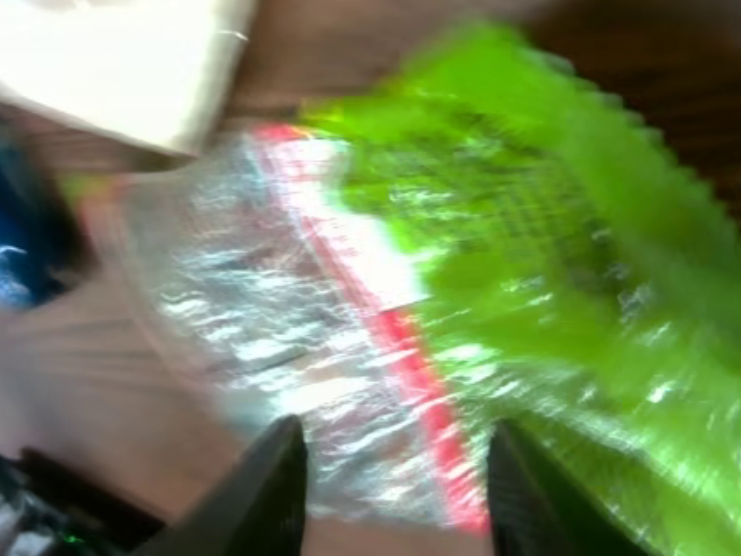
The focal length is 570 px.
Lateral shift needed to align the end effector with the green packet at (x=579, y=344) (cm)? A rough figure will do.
Approximately 3 cm right.
